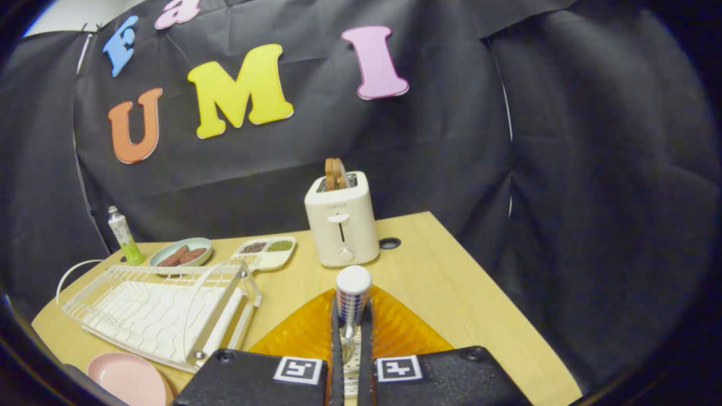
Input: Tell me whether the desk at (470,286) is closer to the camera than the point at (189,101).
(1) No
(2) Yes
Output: 2
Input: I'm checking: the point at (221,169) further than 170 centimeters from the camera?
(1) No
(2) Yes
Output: 1
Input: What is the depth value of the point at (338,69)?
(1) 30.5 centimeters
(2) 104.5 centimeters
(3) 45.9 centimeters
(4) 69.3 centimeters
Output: 4
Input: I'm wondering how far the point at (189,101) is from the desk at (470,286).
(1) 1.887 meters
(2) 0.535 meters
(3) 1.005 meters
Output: 3
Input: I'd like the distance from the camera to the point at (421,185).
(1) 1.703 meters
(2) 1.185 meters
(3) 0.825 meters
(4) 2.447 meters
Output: 3
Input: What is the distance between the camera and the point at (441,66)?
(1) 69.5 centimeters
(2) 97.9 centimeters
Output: 1
